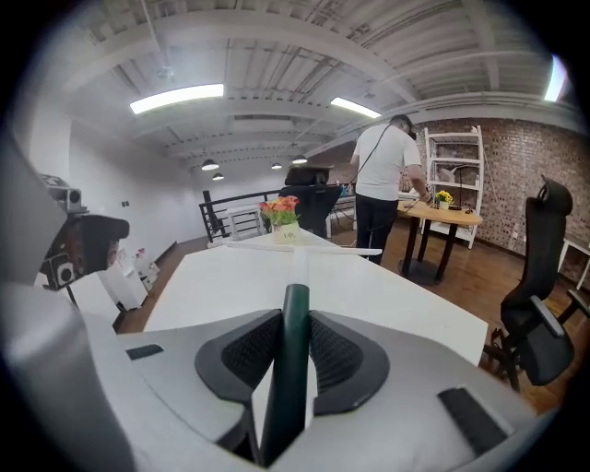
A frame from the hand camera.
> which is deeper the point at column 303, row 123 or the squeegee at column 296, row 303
Looks like the point at column 303, row 123.
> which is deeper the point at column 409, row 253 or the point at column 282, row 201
Looks like the point at column 409, row 253.
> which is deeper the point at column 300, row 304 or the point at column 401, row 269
Looks like the point at column 401, row 269.
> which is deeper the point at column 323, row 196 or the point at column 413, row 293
Looks like the point at column 323, row 196.
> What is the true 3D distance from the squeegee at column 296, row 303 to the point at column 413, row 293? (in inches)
I get 11.9 inches.
